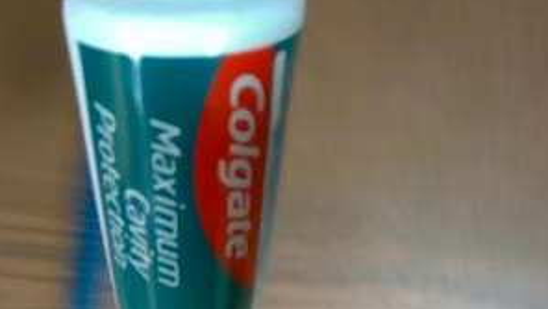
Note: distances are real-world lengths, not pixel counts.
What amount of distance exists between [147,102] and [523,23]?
0.680ft

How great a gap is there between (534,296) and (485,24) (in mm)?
103

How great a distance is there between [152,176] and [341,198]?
0.609 feet

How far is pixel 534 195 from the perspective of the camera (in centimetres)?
23.8

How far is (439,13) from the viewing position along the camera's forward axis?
22.8cm

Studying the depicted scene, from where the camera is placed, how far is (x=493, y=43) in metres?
0.23

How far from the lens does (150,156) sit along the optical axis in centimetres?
5.3

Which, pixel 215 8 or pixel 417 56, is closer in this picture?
pixel 215 8

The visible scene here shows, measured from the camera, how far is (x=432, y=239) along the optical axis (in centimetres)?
23.9

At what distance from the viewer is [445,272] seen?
0.790ft

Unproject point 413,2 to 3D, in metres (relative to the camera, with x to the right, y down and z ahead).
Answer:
(0.048, -0.054, 0.227)

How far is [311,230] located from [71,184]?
9.6cm

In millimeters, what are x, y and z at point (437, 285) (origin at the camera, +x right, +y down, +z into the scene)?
(61, 50, 241)

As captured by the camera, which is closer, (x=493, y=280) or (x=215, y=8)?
(x=215, y=8)

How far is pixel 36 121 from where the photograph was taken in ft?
0.74

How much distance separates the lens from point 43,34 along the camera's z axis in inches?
8.75

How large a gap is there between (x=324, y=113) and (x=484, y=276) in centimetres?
8.6

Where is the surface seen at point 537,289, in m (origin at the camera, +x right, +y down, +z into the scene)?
(0.097, 0.051, 0.243)

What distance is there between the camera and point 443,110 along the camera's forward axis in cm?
23.2

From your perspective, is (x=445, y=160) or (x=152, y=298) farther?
(x=445, y=160)

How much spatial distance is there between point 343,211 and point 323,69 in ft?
0.18
